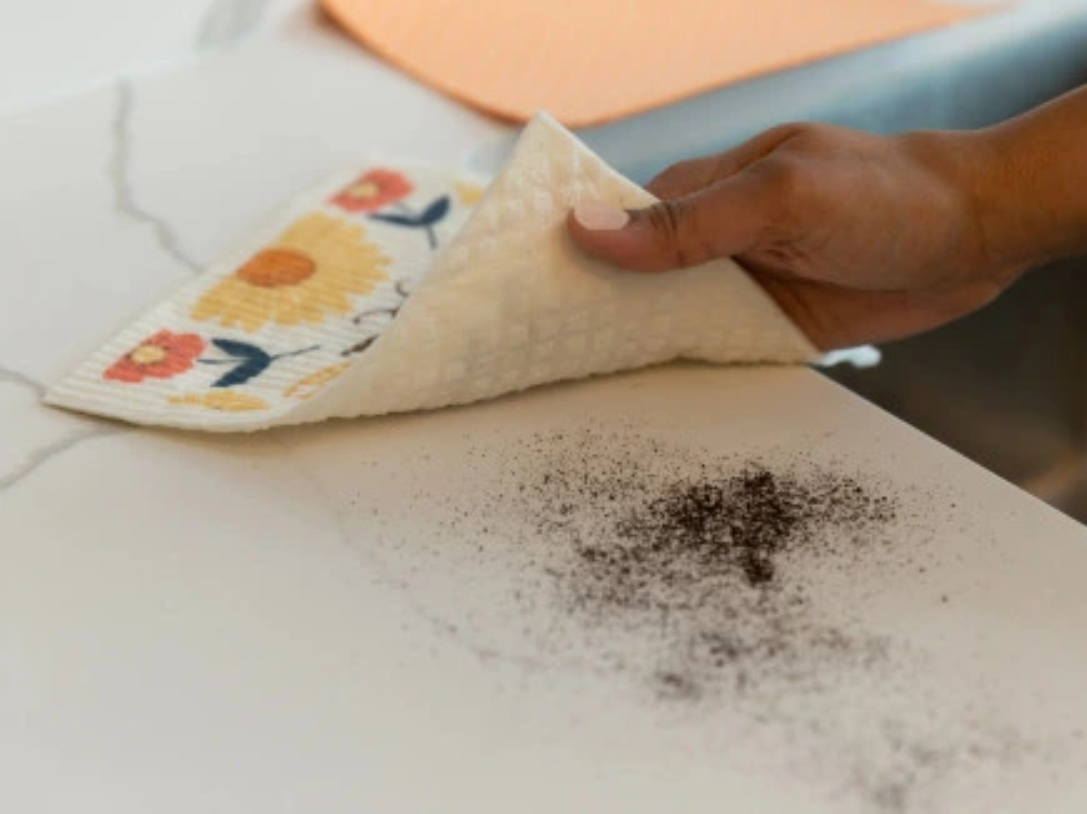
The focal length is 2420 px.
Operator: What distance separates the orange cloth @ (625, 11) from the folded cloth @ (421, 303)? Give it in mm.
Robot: 251mm
